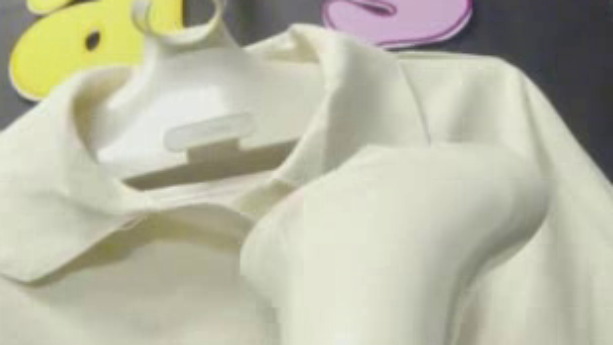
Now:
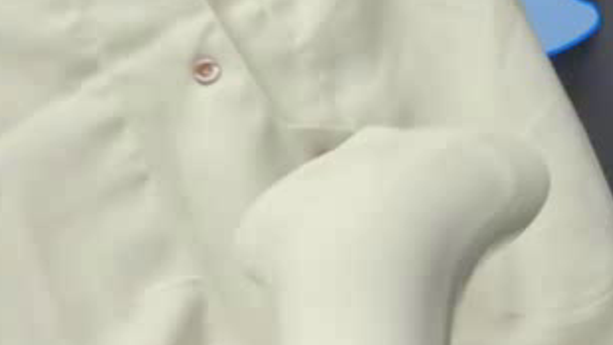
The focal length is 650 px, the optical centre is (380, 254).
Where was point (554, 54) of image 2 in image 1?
out of view
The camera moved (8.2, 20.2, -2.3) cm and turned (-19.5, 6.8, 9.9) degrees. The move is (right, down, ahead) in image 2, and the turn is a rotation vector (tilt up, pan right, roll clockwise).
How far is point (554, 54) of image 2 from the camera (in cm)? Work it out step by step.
Same point in image 1: out of view, so can't triangulate
Depth by eye ~ 74.5 cm
